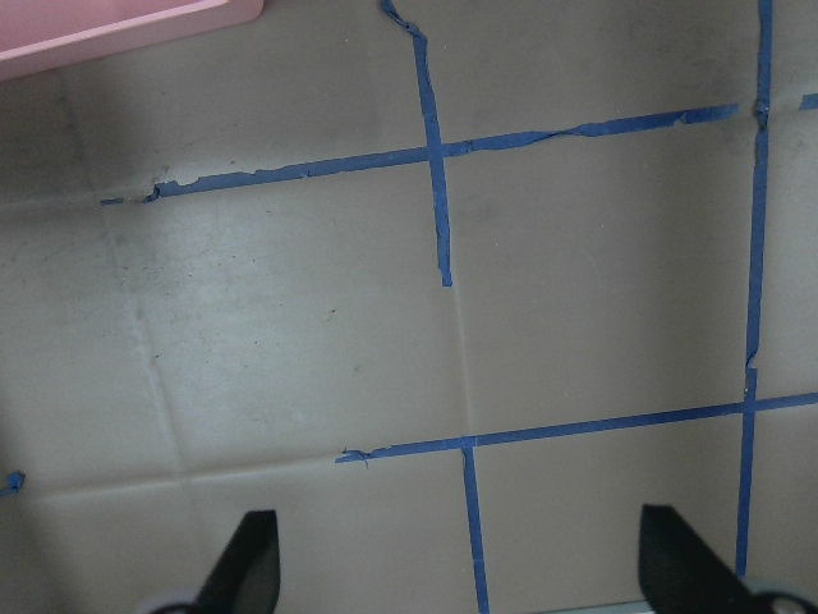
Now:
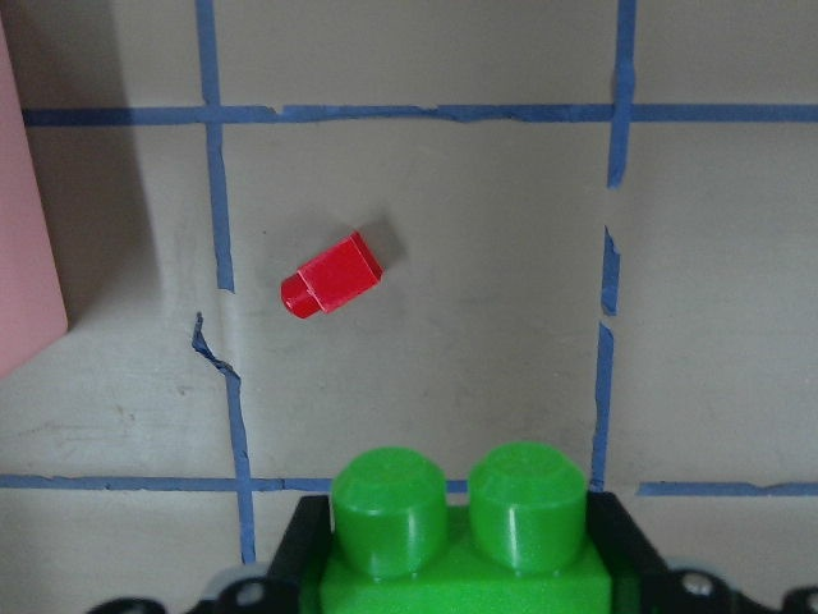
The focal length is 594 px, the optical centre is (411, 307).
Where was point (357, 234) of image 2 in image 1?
out of view
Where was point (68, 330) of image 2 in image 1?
[262, 12]
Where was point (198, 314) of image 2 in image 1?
out of view
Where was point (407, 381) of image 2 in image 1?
[583, 20]
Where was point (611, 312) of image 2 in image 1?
out of view
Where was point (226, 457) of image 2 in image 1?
[418, 126]
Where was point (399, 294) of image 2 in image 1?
out of view
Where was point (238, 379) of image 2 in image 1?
[425, 41]
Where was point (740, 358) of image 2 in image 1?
out of view
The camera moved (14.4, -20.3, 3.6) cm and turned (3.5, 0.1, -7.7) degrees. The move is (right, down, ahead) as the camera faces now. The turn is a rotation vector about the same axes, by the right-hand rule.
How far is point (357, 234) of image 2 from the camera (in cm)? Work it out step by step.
Same point in image 1: out of view, so can't triangulate
Estimated depth ≈ 35.6 cm
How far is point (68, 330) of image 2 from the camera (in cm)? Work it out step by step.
Same point in image 1: (262, 12)
Lens distortion: small
With the camera's turn undone = (262, 12) rotated by (-3.5, -0.1, 7.7) degrees = (303, 39)
Disparity in y = 39 − 330 = -291 px
Pixels from centre = 39 − 307 = -268 px
Depth = (focal length × move down − pixels from centre × move ahead) ÷ disparity = (594 × (-20.3) − (-268) × 3.6) ÷ (-291) = (-12058.2 − (-964.8)) ÷ (-291) = -11093.4 ÷ (-291) = 38.1 cm
